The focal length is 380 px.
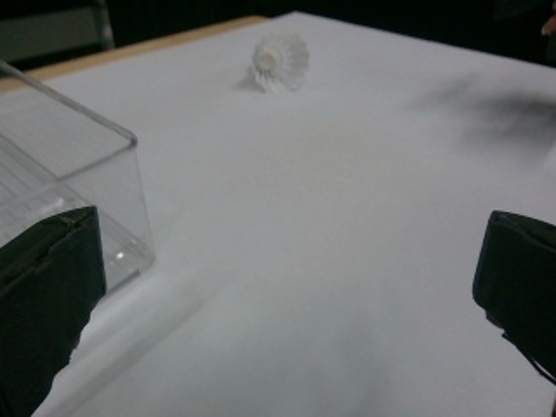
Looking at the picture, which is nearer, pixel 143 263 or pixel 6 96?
pixel 143 263

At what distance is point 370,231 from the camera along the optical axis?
0.249 m

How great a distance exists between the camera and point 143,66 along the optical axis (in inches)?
17.62

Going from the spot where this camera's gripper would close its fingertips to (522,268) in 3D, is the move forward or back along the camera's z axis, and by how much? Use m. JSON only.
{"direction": "back", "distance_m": 0.038}

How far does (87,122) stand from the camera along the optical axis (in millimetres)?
186

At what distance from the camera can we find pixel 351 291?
0.210 m

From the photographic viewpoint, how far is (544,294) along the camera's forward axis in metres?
0.072

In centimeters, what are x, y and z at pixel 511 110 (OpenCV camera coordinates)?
(24.6, -10.4, 41.3)

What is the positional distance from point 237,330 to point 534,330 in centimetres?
13.5

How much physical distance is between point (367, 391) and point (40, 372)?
0.142m

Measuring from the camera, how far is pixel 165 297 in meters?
0.195

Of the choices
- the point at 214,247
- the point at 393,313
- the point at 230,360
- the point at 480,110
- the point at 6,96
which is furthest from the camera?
the point at 480,110

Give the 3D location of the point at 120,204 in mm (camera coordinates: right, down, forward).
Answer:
(-75, -2, 176)

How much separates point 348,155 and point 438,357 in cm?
18.0

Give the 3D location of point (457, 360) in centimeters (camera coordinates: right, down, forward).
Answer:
(8.5, 7.2, 18.4)

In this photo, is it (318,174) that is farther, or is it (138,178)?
(318,174)

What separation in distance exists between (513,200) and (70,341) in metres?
0.306

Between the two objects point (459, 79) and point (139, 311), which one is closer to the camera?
point (139, 311)

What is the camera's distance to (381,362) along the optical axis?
0.179m

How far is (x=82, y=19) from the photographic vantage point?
1292mm

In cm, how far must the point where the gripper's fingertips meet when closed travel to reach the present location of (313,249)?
12.1

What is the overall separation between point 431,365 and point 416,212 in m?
0.116

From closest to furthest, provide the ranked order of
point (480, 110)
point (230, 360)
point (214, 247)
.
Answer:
point (230, 360) < point (214, 247) < point (480, 110)

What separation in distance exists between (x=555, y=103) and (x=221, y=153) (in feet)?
1.235

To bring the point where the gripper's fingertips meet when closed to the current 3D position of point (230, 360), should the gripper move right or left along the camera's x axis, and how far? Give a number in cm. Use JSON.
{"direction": "left", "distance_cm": 2.4}

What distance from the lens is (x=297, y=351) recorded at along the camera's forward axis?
17.9 centimetres

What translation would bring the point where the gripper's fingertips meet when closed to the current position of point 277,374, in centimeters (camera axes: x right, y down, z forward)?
(-0.3, 6.7, 5.6)
